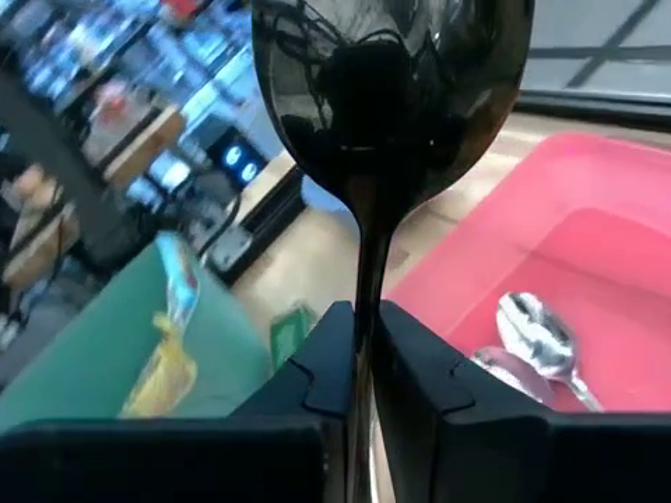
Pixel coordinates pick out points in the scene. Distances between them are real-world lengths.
the spot at pixel (322, 271) ↔ the spot at pixel (550, 115) distance ... 27.5 cm
the spot at pixel (589, 42) ↔ the spot at pixel (619, 31) distance ... 11.6 cm
the spot at pixel (154, 376) ↔ the spot at pixel (670, 347) distance ... 42.5 cm
the spot at pixel (550, 115) camera range ... 44.1 cm
sensor-to-spot at pixel (322, 271) distance ... 49.5 cm
